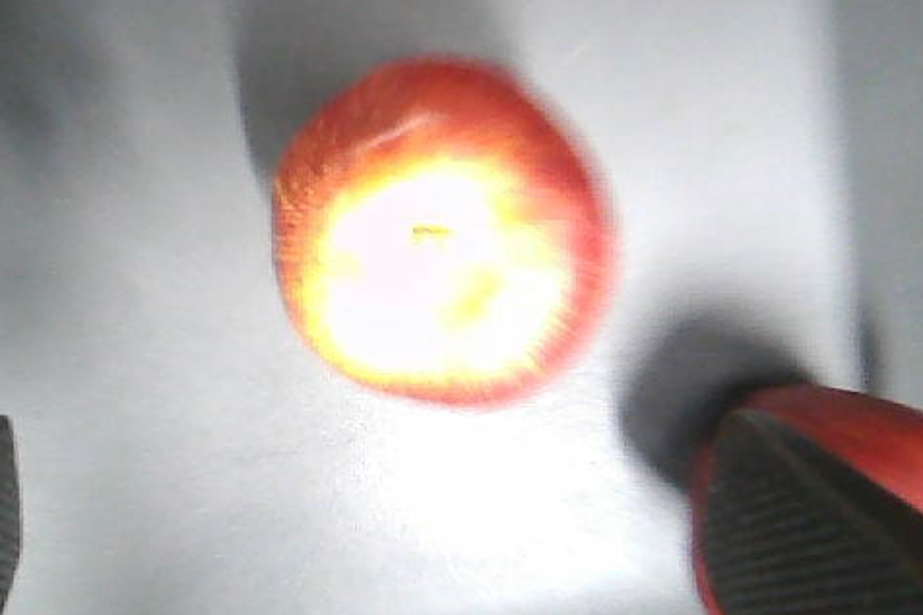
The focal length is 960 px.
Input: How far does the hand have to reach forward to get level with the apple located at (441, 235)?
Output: Estimated 64 millimeters.
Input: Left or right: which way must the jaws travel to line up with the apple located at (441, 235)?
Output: I'm going with right.
